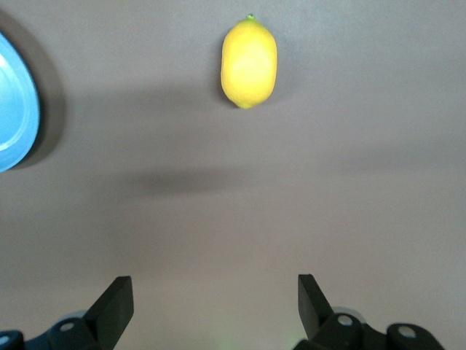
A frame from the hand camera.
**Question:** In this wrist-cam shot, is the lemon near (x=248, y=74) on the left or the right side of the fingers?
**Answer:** Right.

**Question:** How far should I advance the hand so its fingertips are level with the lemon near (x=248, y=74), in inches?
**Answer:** ~5.2 inches.

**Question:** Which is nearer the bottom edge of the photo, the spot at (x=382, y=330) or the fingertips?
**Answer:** The spot at (x=382, y=330).

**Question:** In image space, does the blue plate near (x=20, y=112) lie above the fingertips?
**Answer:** Yes.

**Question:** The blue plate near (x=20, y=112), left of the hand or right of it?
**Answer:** Left.

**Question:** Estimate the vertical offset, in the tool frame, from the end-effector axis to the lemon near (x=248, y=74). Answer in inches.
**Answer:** Up: 5.7 inches.

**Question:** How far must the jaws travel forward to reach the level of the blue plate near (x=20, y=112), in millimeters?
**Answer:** ~181 millimeters.

